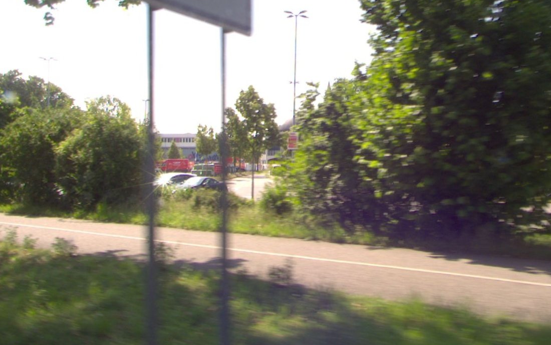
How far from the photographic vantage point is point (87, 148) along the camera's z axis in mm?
16361

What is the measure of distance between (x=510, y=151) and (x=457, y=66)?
215cm

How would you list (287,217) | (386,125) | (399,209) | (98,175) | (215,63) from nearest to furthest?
(215,63), (386,125), (399,209), (287,217), (98,175)

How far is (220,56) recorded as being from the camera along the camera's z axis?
3479 millimetres

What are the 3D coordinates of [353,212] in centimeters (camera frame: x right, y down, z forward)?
(183, 90, 1128)

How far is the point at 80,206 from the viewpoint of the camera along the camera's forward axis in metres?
16.5

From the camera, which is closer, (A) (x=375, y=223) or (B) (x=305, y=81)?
(A) (x=375, y=223)

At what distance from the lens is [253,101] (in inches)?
928

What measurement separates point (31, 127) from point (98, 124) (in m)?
4.32

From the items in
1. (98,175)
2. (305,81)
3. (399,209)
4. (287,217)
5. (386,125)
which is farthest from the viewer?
(98,175)

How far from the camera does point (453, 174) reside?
8.89 meters

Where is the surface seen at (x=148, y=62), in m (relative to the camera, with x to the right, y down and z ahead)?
(-0.75, -0.62, 2.97)

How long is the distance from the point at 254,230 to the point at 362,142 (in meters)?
3.21

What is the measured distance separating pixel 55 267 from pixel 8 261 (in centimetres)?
86

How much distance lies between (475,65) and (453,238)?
3159 mm

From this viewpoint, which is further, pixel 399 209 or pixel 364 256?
pixel 399 209

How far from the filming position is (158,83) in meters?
2.99

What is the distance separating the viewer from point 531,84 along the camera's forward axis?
25.8 ft

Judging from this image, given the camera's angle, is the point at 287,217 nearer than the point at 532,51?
No

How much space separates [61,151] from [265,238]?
10.2m

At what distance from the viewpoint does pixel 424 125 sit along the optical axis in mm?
8840

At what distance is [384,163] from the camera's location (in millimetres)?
11283

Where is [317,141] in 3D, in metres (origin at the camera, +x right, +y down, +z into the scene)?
(0.94, -0.67, 10.83)
